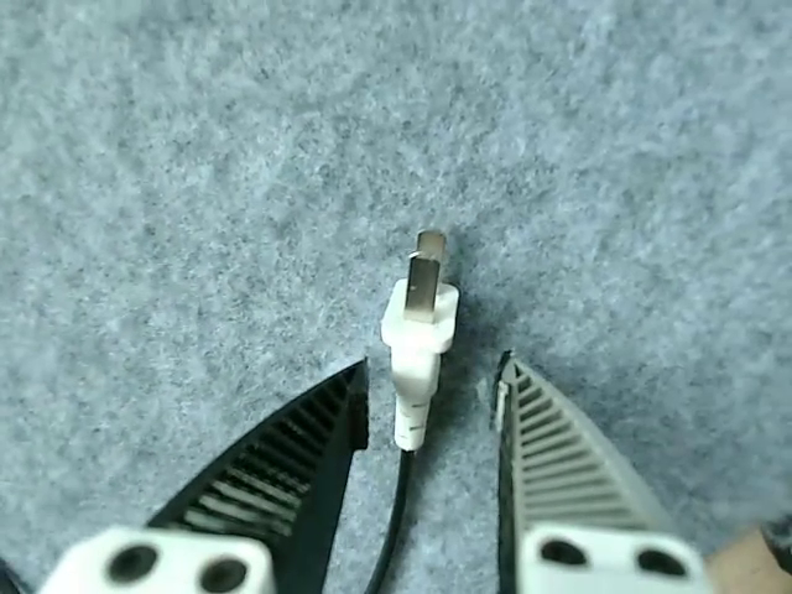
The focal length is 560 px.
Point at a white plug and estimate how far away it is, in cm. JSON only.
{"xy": [418, 321], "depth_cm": 11.5}
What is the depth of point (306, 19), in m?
0.114
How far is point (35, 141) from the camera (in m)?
0.131
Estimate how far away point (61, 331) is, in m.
0.148
